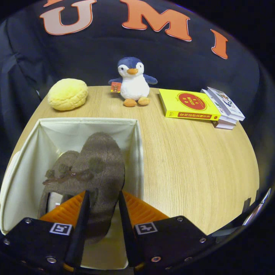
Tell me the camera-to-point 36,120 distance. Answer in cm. 39.1 cm
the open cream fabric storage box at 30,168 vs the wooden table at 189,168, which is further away the wooden table
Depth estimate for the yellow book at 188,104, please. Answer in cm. 49.6 cm
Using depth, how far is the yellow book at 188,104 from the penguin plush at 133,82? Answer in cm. 25.0 cm
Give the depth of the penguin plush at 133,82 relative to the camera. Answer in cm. 44.4 cm
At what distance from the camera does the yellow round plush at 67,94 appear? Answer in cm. 37.2 cm
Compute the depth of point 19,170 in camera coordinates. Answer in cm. 13.3 cm
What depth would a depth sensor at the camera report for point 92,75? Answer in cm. 64.6 cm
